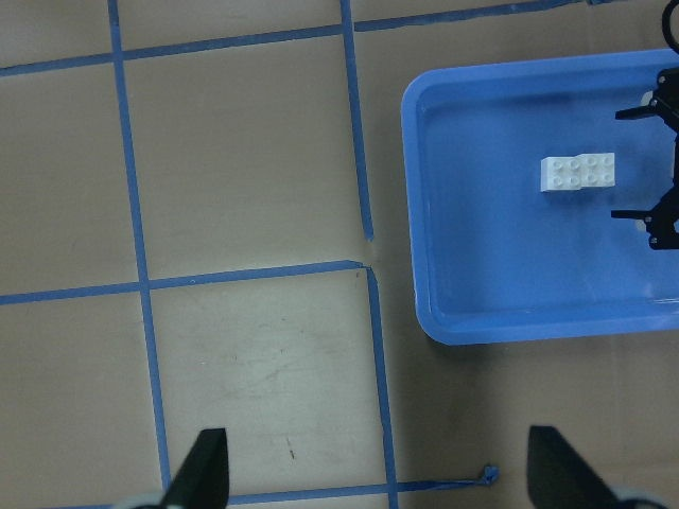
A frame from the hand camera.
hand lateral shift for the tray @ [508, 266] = Right: 15.4 centimetres.
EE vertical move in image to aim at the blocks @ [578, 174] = Up.
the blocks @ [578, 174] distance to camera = 47.5 centimetres.
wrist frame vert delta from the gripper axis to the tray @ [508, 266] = Up: 0.8 centimetres.
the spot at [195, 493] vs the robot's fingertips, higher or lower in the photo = Lower.
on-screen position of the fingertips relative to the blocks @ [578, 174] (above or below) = Below.
